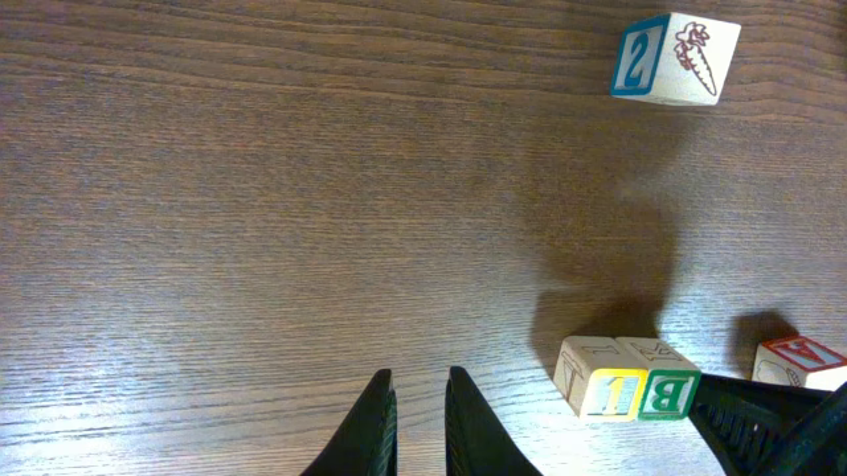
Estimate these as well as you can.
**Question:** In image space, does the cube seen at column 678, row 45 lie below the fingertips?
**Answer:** no

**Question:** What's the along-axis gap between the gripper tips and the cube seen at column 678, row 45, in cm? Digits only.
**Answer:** 11

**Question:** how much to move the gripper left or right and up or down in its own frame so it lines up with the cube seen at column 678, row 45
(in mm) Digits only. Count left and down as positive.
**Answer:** (-96, -67)

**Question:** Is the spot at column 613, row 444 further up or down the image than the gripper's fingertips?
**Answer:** down

